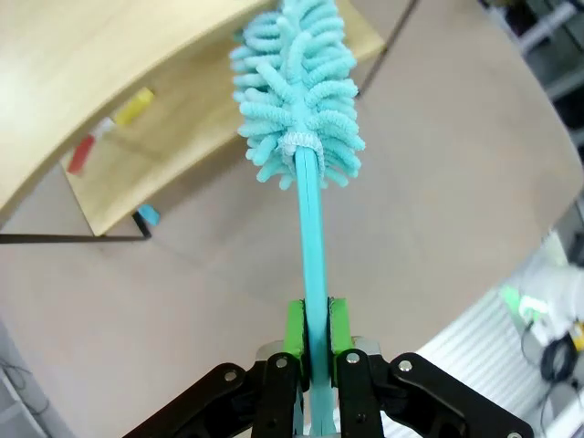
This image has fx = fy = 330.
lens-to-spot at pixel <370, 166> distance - 50cm.
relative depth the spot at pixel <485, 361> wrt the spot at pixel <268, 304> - 16cm.
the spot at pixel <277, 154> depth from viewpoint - 15cm.
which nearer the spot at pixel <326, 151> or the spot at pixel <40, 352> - The spot at pixel <326, 151>.
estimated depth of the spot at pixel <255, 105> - 14cm.
